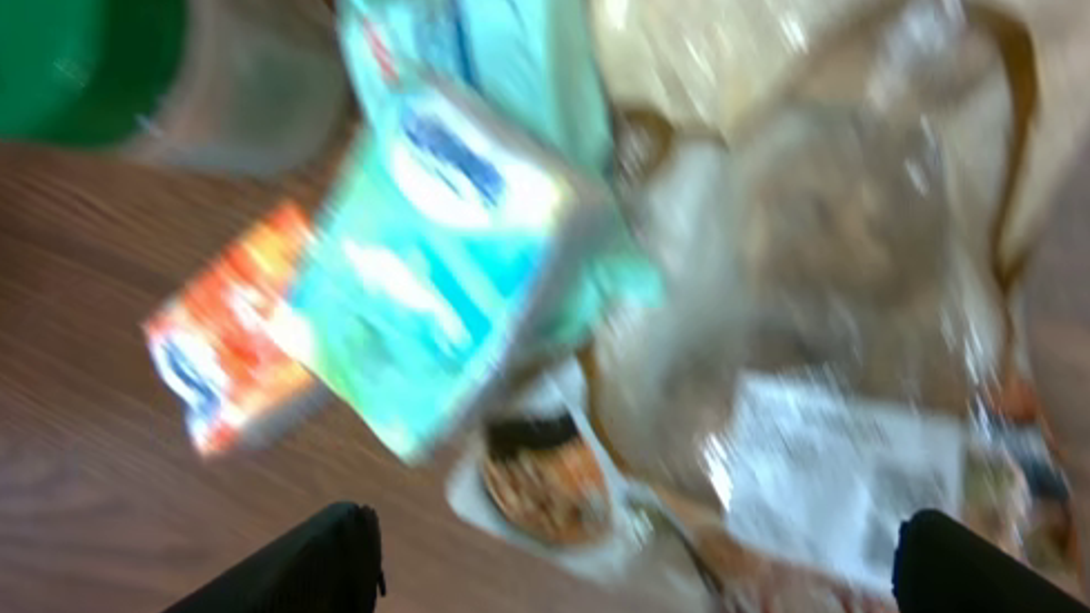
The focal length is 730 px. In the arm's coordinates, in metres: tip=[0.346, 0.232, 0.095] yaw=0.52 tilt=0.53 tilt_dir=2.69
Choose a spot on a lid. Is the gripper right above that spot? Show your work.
Lid: at (61, 5)
Where the gripper would land: (764, 411)
Gap right in the image ~ -0.144 m
Gap up in the image ~ 0.095 m
Image right, in the arm's axes = (cos(yaw), sin(yaw)) = (cos(0.52), sin(0.52)) = (0.868, 0.497)
Image up, in the arm's axes = (-sin(yaw), cos(yaw)) = (-0.497, 0.868)
Move = gap right * image right + gap up * image up = -0.144 * (0.868, 0.497) + 0.095 * (-0.497, 0.868) = (-0.172, 0.011) m
New position = tip + move = (0.346, 0.232) + (-0.172, 0.011) = (0.174, 0.243) m
Distance to move = sqrt((-0.172)**2 + 0.011**2) = 0.172 m
Lined up (within 0.02 m)? 0.172 >= 0.02, so no
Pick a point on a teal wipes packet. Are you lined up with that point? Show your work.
Teal wipes packet: at (482, 25)
Where the gripper would land: (764, 411)
Gap right in the image ~ -0.067 m
Gap up in the image ~ 0.099 m
Image right, in the arm's axes = (cos(yaw), sin(yaw)) = (cos(0.52), sin(0.52)) = (0.868, 0.497)
Image up, in the arm's axes = (-sin(yaw), cos(yaw)) = (-0.497, 0.868)
Move = gap right * image right + gap up * image up = -0.067 * (0.868, 0.497) + 0.099 * (-0.497, 0.868) = (-0.107, 0.053) m
New position = tip + move = (0.346, 0.232) + (-0.107, 0.053) = (0.239, 0.285) m
Distance to move = sqrt((-0.107)**2 + 0.053**2) = 0.119 m
Lined up (within 0.02 m)? 0.119 >= 0.02, so no
